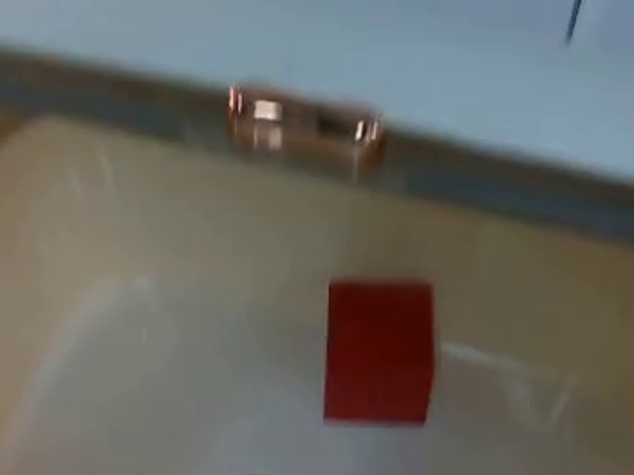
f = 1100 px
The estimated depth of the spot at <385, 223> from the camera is 51.5 cm.
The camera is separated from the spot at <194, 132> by 31.4 cm.
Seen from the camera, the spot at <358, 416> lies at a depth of 54.3 cm.
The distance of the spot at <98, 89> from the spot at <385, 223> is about 21.8 cm.
